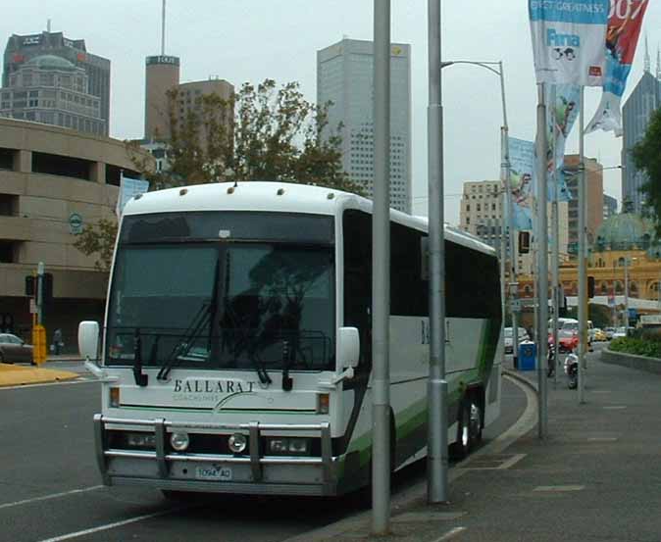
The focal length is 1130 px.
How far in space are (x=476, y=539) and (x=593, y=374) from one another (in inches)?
1163

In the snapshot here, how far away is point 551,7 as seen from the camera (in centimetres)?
1669

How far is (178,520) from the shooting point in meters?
11.3

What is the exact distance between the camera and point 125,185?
4156 centimetres

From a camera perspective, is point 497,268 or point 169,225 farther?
point 497,268

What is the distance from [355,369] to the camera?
36.3 ft

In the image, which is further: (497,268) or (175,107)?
(175,107)

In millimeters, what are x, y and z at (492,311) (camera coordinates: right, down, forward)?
(2616, 648, 18283)

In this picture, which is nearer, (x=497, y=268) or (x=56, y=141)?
(x=497, y=268)

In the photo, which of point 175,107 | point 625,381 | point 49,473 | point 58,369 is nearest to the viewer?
point 49,473

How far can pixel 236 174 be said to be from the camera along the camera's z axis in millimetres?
49340

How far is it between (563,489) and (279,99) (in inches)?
1561

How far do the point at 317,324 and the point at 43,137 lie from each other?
62.3m

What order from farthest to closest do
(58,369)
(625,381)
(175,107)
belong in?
1. (175,107)
2. (58,369)
3. (625,381)

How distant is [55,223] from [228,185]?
198 feet

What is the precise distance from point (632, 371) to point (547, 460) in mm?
25548

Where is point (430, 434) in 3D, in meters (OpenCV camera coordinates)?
(1.01, 1.66, 11.52)

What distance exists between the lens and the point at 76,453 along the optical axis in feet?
54.7

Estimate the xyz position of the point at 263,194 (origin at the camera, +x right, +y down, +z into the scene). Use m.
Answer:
(-0.68, -0.77, 11.42)

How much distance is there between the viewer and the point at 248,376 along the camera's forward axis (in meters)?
10.7

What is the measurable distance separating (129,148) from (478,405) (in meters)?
44.8

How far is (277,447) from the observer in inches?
413

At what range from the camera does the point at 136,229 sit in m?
11.6
